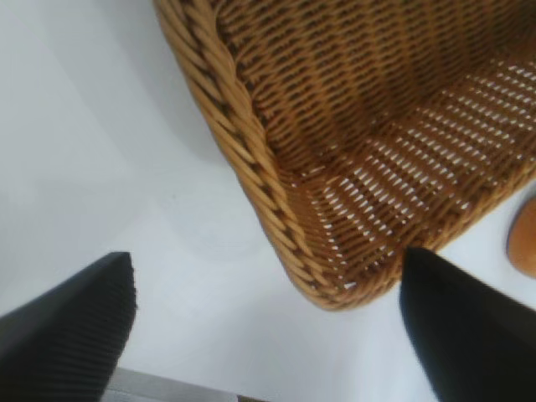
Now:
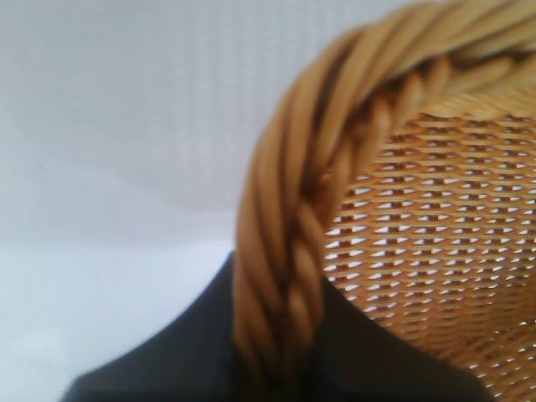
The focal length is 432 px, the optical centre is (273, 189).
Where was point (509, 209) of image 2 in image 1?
out of view
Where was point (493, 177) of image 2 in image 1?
out of view
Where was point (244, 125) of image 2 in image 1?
out of view
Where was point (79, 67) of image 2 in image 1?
out of view
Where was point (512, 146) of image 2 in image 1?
out of view
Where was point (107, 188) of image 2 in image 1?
out of view
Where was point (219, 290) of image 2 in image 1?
on the gripper
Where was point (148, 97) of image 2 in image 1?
out of view
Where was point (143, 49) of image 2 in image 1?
out of view
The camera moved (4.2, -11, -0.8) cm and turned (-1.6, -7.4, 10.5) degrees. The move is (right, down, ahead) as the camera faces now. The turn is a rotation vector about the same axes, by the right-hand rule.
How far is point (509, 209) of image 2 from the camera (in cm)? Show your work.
Match in image 1: out of view, so can't triangulate
Depth by eye ≈ 21.4 cm
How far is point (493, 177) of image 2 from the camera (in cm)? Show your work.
Match in image 1: out of view, so can't triangulate
Depth by eye ≈ 20.7 cm
